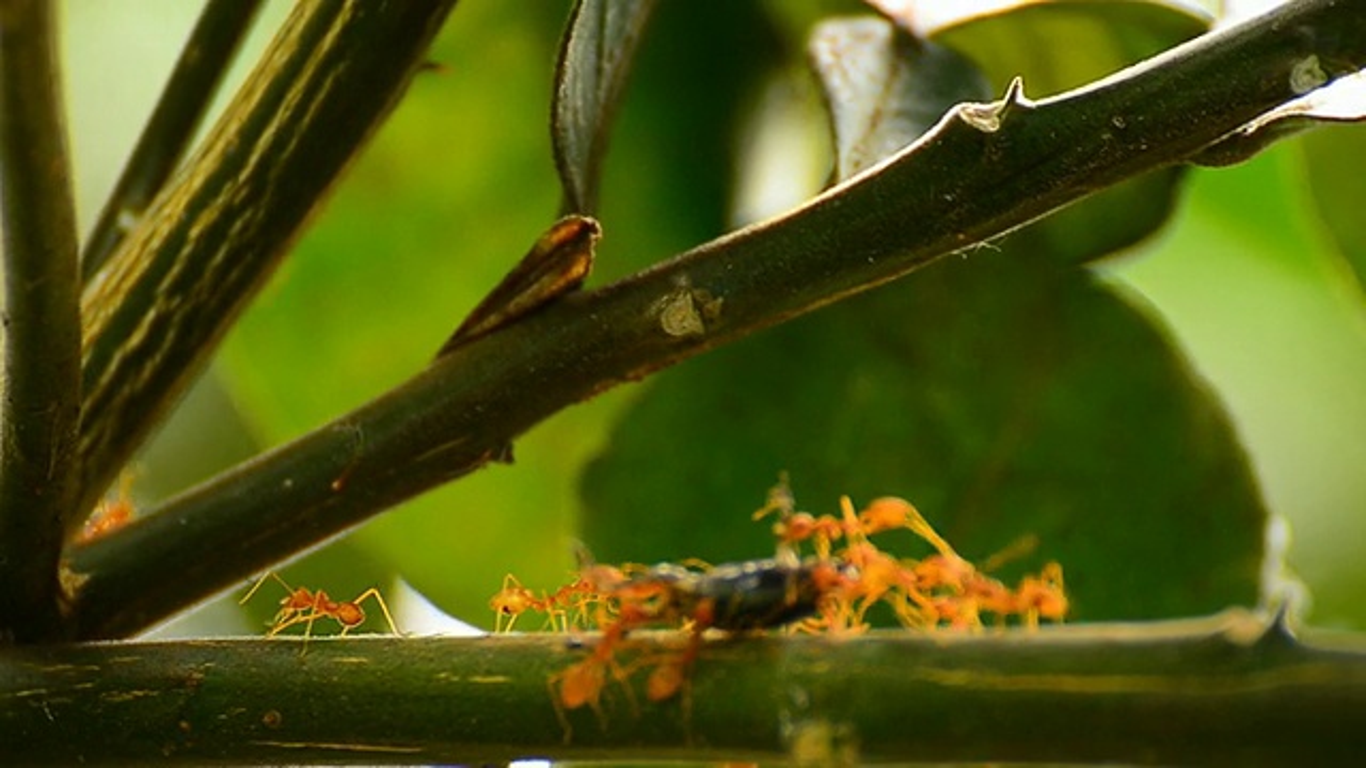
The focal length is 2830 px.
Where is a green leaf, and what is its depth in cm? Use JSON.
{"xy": [955, 440], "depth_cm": 20.5}
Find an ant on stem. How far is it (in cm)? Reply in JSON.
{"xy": [316, 609], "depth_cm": 15.5}
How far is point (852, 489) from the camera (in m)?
0.204
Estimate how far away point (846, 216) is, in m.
0.149
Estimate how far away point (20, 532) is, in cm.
14.5
